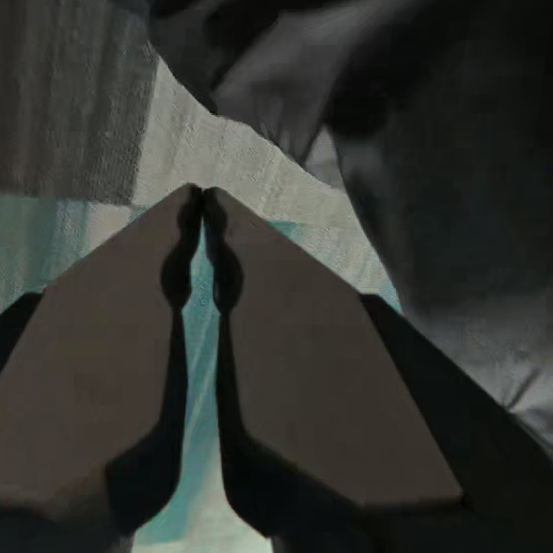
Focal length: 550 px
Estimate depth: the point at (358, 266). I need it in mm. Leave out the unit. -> 1087
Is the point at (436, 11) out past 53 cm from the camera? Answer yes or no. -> No.
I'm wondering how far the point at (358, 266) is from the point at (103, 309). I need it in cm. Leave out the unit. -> 101.3
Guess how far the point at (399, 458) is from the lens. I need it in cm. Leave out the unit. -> 7.3
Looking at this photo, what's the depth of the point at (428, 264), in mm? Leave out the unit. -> 316
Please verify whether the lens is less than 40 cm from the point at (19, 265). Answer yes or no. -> No.
